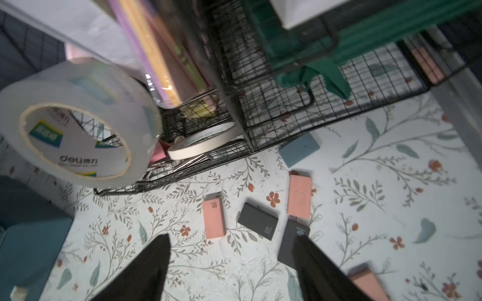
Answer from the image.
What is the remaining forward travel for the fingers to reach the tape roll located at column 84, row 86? 7.3 cm more.
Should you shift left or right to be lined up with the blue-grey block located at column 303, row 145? For the blue-grey block located at column 303, row 145, it's right.
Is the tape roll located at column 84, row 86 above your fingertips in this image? Yes.
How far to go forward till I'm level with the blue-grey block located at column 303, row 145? 12.8 cm along the approach axis.
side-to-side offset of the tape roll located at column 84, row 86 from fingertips Roughly 11.7 cm to the left for the tape roll located at column 84, row 86.
